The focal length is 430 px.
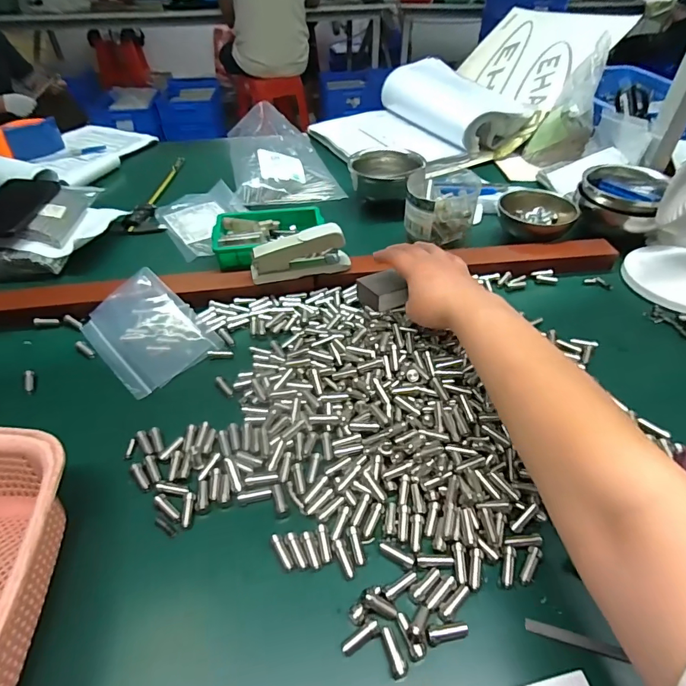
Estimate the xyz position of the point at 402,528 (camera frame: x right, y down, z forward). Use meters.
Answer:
(0.046, 0.143, 0.334)

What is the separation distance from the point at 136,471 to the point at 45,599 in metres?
0.103

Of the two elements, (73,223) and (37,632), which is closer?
(37,632)

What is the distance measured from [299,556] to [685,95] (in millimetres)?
794

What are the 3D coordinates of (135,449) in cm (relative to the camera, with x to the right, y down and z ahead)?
(-19.1, 9.8, 39.7)

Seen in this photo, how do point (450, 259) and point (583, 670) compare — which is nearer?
point (583, 670)

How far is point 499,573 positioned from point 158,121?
9.241ft

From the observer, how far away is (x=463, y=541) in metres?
0.324

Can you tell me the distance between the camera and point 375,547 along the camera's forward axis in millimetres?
331

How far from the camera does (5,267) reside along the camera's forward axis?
0.577m

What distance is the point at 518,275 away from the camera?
584 mm

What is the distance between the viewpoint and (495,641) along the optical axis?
28.6 cm

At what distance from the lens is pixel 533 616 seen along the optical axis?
0.967 ft

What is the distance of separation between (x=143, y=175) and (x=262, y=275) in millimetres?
541

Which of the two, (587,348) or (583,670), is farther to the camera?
(587,348)

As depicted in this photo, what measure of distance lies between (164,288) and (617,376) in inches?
21.39

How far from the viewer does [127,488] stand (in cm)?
37.0

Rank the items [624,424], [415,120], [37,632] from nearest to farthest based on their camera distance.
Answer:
[624,424], [37,632], [415,120]

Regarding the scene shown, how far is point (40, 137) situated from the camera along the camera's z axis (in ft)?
2.834

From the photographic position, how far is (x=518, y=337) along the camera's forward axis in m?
0.326

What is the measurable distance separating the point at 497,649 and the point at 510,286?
416mm

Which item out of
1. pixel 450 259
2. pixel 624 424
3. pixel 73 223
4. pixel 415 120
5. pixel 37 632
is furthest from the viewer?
pixel 415 120

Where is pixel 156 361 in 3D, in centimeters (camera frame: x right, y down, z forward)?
(-20.2, 2.0, 46.9)
